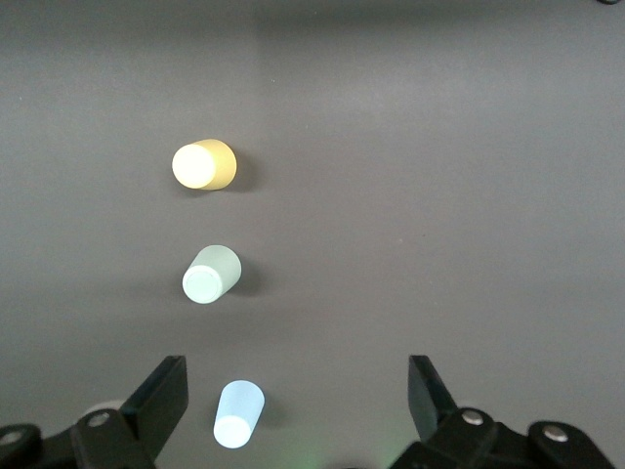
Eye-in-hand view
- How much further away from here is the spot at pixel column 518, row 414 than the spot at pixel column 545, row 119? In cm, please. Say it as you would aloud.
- Eleven centimetres.
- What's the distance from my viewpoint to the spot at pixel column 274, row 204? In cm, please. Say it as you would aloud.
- Fifty-eight centimetres.
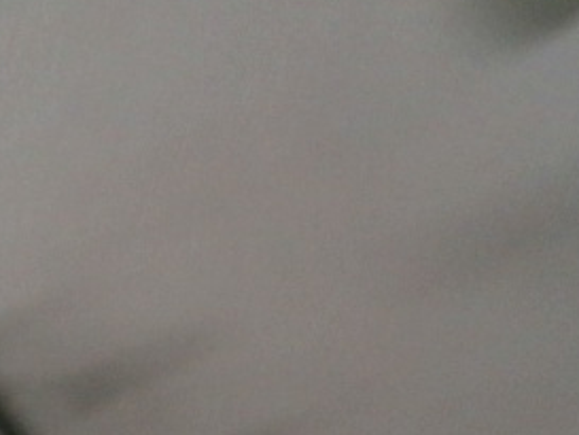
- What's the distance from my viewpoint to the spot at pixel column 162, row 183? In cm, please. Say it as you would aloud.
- Thirty-eight centimetres.
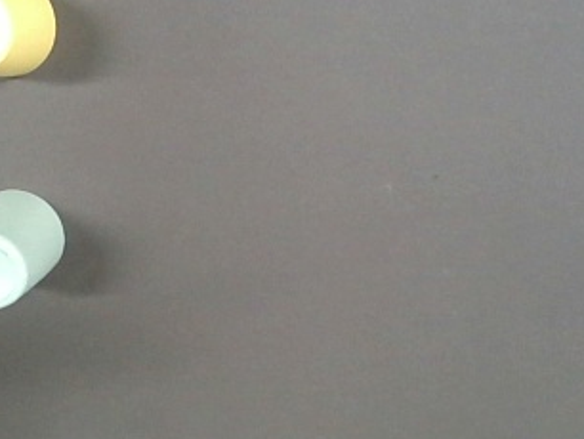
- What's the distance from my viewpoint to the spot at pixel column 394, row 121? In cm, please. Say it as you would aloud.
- Fifty-seven centimetres.
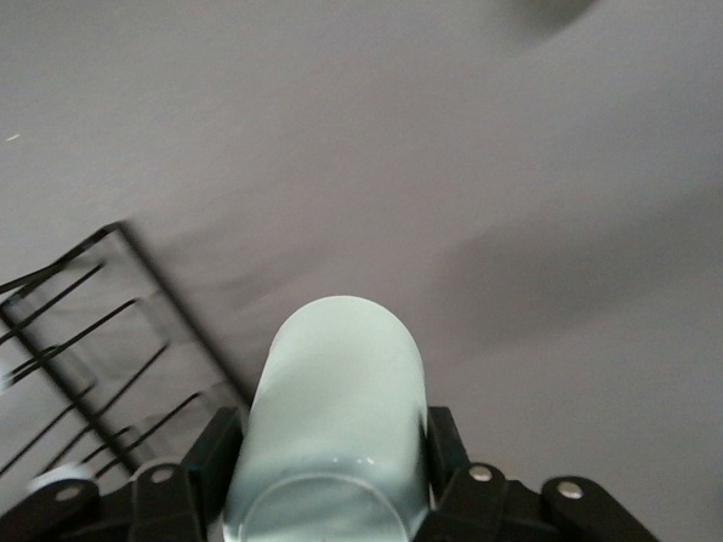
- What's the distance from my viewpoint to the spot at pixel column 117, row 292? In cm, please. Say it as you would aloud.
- Thirty-five centimetres.
